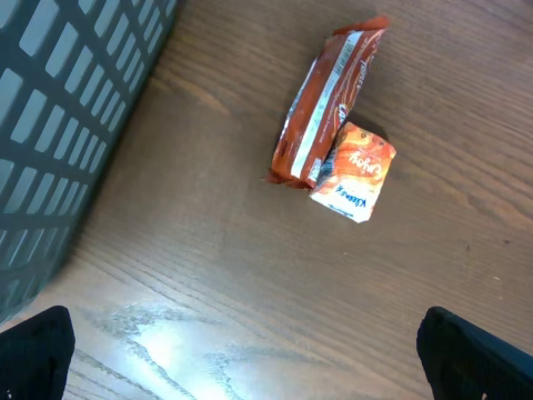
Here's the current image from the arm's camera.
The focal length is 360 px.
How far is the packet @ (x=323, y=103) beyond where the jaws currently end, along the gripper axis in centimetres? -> 24.4
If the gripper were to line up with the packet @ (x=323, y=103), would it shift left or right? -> right
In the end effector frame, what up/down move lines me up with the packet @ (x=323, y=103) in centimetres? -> up 1.0
